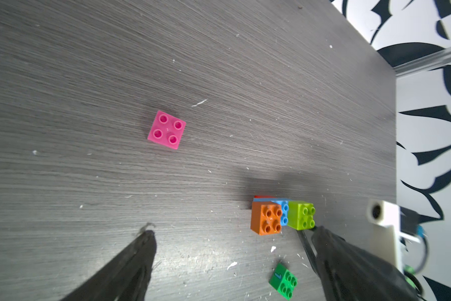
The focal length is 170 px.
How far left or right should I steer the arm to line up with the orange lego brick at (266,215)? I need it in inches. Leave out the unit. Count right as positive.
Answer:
+1.6
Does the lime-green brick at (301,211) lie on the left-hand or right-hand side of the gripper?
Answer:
right
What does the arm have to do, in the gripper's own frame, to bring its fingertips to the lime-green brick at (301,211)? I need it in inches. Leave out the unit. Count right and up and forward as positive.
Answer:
(+3.7, -3.7, +4.2)
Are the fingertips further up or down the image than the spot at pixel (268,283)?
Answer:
up
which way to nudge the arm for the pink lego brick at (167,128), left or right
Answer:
left
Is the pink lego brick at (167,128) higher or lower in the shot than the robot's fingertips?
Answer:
higher
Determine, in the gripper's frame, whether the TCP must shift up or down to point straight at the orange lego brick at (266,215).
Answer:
down
